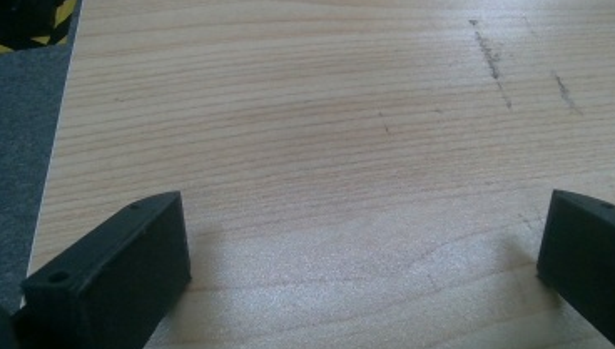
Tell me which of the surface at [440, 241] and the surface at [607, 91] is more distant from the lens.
The surface at [607, 91]

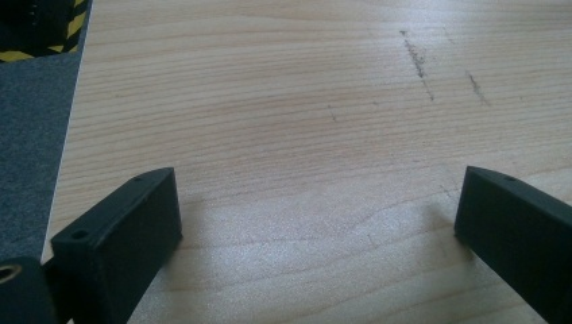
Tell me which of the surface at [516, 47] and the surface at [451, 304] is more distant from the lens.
The surface at [516, 47]

